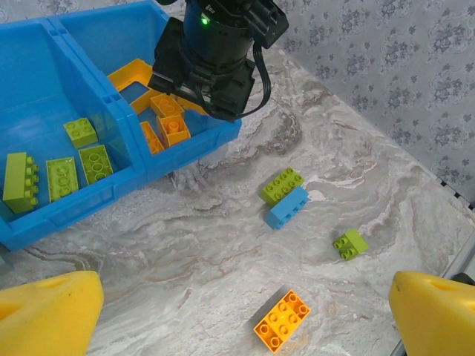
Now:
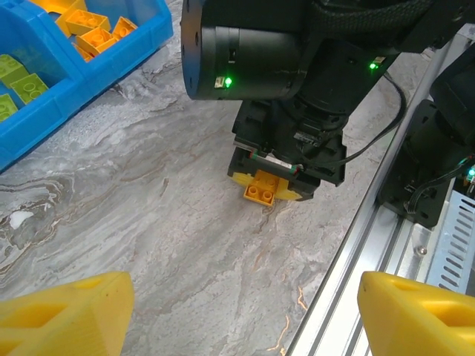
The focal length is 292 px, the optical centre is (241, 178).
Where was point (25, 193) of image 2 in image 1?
[54, 265]
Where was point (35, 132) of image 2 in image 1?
[85, 210]
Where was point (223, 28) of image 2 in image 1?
moved
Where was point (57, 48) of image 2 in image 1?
[133, 144]
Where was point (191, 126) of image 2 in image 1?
[228, 237]
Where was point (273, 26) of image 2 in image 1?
moved
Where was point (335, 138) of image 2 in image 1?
moved
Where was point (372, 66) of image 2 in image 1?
moved
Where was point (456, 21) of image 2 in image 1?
moved
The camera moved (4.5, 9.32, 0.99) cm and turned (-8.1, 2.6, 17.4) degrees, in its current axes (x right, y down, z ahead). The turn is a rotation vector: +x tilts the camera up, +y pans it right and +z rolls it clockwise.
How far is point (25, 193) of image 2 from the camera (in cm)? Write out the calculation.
In image 1: (54, 265)
Lens distortion: small
Corrected for the turn = (54, 265) rotated by (8.1, -2.6, -17.4) degrees = (72, 276)
Shift in y = 276 - 193 = 83 px
Pixels from centre = 276 - 178 = 98 px
Depth = (focal length × move down - pixels from centre × move ahead) / shift = (292 × 9.32 - 98 × 0.99) / 83 = (2721.44 - 97.02) / 83 = 2624.42 / 83 = 31.6 cm
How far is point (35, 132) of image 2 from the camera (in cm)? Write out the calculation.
In image 1: (85, 210)
Lens distortion: small
Corrected for the turn = (85, 210) rotated by (8.1, -2.6, -17.4) degrees = (81, 217)
Shift in y = 217 - 132 = 85 px
Pixels from centre = 217 - 178 = 39 px
Depth = (focal length × move down - pixels from centre × move ahead) / shift = (292 × 9.32 - 39 × 0.99) / 85 = (2721.44 - 38.61) / 85 = 2682.83 / 85 = 31.6 cm
